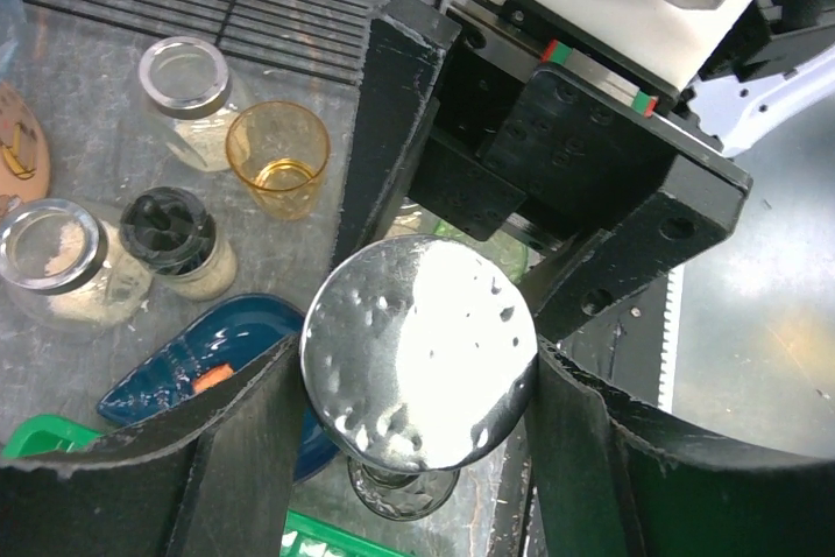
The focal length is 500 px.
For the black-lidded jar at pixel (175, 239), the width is 5.7 cm.
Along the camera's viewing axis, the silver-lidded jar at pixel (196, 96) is 39.6 cm out.
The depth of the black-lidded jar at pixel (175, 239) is 35.6 cm.
